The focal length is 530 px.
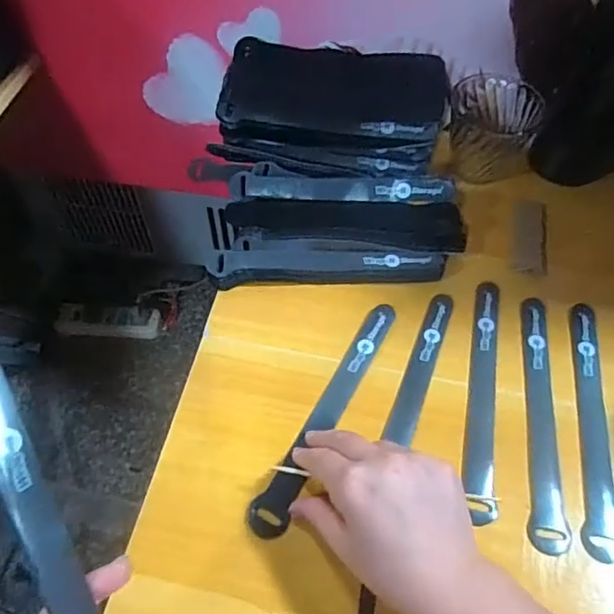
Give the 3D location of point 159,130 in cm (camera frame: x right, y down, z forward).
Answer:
(-20.9, -24.9, 75.0)

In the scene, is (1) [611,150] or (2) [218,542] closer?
(2) [218,542]

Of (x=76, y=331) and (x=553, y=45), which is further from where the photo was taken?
(x=76, y=331)

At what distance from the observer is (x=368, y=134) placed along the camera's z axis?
0.517 m

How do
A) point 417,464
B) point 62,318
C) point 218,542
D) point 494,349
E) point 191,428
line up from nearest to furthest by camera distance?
point 417,464, point 218,542, point 191,428, point 494,349, point 62,318

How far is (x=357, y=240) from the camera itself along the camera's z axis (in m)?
0.466

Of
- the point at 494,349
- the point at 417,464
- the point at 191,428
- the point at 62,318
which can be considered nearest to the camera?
the point at 417,464

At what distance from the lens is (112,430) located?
2.975ft

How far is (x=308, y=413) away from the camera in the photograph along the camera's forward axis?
398 millimetres

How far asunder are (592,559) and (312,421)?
20.4 cm

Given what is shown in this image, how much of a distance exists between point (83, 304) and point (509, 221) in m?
0.793

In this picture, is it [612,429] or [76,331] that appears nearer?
[612,429]

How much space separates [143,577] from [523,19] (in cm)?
57.2

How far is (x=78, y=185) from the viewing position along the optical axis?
93.5cm

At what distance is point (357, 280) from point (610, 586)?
0.926 ft

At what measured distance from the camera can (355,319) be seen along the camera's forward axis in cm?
44.2

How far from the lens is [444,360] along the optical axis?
425mm

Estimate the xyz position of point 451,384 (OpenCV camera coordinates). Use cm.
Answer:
(11.2, 6.0, 41.1)

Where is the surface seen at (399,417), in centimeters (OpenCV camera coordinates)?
(6.9, 8.2, 39.5)

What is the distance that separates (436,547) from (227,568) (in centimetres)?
13.9

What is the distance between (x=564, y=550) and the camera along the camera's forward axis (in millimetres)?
348

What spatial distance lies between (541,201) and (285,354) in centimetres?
31.2

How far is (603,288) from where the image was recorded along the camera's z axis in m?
0.487
